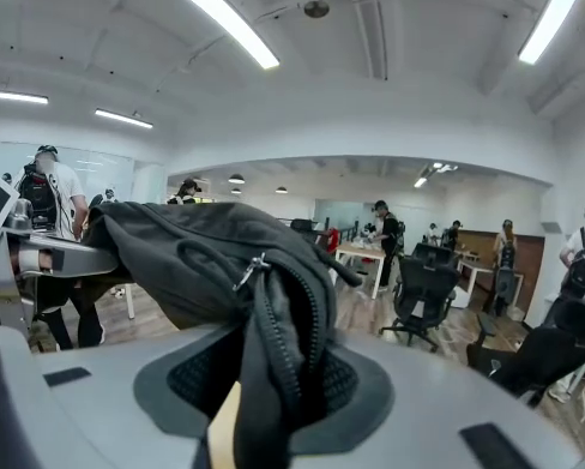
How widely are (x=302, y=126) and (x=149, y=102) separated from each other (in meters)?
3.515

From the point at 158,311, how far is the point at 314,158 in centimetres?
301.1

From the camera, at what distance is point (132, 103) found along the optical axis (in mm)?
2547

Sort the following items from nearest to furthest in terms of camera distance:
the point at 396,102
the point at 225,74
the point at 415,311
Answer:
the point at 415,311 → the point at 396,102 → the point at 225,74

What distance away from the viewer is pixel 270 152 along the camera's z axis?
2934 millimetres

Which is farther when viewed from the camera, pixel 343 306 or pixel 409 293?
pixel 343 306

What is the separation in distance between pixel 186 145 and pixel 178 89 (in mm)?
1506

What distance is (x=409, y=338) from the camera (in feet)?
5.480

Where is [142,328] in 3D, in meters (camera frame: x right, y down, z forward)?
(-1.458, 0.948, 1.302)

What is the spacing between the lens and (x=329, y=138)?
2.520m

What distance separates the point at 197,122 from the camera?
3.638 metres

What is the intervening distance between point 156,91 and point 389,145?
14.477ft

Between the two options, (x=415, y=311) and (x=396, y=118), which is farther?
(x=396, y=118)

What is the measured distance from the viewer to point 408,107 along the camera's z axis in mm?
2013

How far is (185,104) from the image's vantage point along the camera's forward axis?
122.89 inches

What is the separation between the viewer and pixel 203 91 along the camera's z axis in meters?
2.815

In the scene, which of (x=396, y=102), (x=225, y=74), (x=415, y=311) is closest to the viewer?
(x=415, y=311)

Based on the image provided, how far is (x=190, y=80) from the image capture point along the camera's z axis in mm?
2446

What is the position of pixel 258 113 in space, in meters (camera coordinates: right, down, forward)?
(-0.588, -2.272, 2.946)

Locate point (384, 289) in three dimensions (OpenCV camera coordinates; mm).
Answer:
(1678, 992, 3087)

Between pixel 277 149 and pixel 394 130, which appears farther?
pixel 277 149

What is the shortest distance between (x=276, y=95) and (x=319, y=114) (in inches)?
37.74

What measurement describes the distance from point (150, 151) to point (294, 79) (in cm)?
388.7
